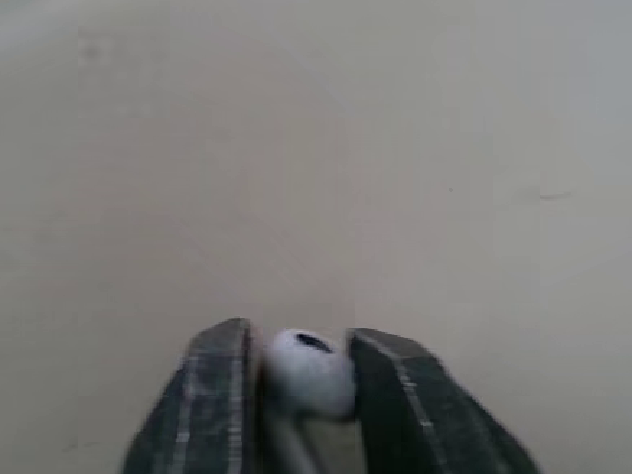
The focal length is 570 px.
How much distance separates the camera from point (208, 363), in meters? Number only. 0.076
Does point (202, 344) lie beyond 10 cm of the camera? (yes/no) No.
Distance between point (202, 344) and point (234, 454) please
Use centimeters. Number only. 2.4
